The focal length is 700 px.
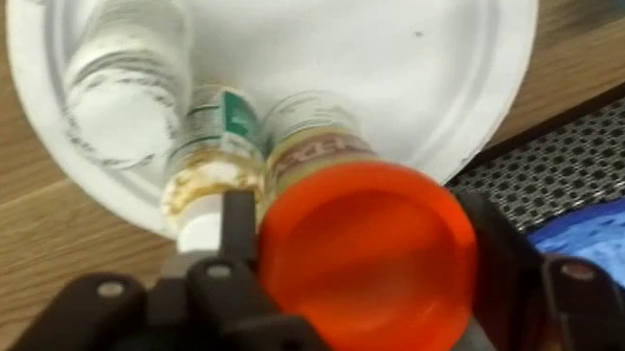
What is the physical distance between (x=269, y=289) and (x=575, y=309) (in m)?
0.059

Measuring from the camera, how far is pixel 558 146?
0.333m

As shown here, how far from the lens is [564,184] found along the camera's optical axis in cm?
31.9

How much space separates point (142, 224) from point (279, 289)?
19.8 centimetres

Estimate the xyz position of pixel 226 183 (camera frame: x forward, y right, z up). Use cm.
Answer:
(25.3, -3.1, -0.3)

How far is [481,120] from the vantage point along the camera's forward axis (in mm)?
324

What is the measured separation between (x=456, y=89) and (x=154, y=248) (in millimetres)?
173

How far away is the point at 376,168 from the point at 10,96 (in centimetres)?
22.3

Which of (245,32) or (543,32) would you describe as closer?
(245,32)

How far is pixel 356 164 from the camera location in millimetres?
152

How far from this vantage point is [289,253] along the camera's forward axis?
0.151 meters

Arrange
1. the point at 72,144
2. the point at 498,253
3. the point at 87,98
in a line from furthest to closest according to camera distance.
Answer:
the point at 72,144, the point at 87,98, the point at 498,253

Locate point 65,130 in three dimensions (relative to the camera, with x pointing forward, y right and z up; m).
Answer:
(0.301, -0.110, 0.020)

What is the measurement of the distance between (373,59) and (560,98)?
9.5 cm

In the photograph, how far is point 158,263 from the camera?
0.376m

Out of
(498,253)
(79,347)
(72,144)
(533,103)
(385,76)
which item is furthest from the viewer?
(533,103)

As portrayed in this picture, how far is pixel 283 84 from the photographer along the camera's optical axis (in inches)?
12.77

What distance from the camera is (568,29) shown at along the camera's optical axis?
329 millimetres

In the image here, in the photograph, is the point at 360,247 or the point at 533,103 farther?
the point at 533,103

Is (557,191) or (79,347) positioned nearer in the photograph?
(79,347)

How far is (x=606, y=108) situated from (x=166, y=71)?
209mm

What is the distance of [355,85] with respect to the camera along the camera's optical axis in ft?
1.081

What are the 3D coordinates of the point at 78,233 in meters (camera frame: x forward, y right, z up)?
(0.358, -0.123, -0.031)
